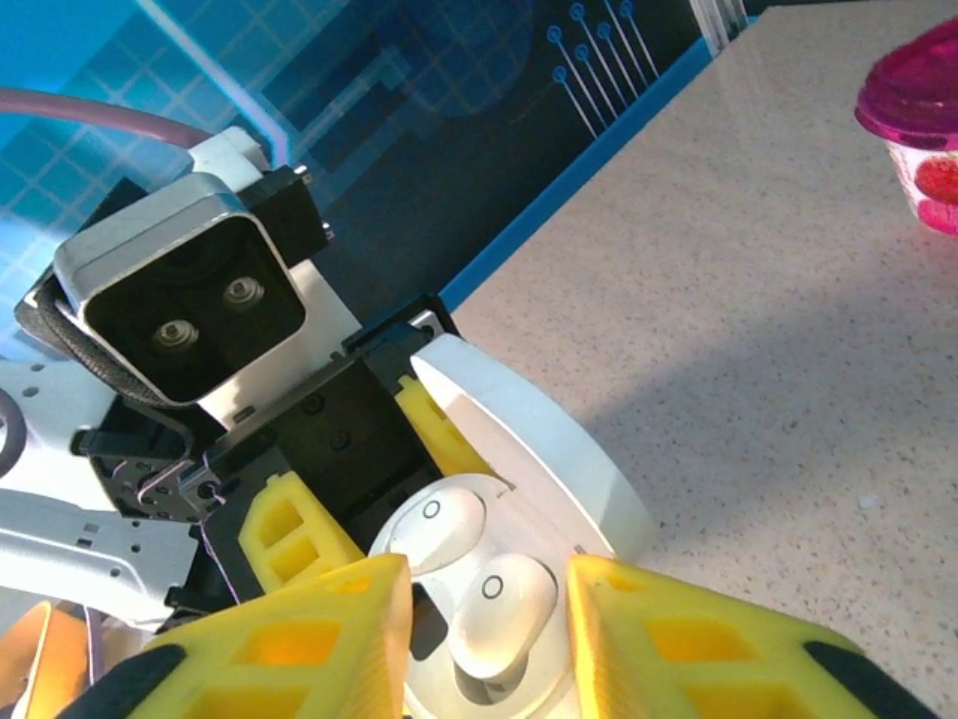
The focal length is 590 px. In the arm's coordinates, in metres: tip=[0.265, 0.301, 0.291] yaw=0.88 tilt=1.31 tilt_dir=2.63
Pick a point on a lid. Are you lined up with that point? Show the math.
Lid: pixel (909, 93)
Spot straight below the gripper: (517, 601)
Error right in the picture ~ 0.184 m
Error up in the picture ~ 0.304 m
Picture right, in the arm's axes = (cos(yaw), sin(yaw)) = (cos(0.88), sin(0.88)) = (0.637, 0.771)
Picture up, in the arm's axes = (-sin(yaw), cos(yaw)) = (-0.771, 0.637)
Move = error right * picture right + error up * picture up = 0.184 * (0.637, 0.771) + 0.304 * (-0.771, 0.637) = (-0.117, 0.336) m
New position = tip + move = (0.265, 0.301) + (-0.117, 0.336) = (0.148, 0.637) m
Length of the move = sqrt((-0.117)**2 + 0.336**2) = 0.356 m
Lined up (within 0.02 m)? 0.356 >= 0.02, so no
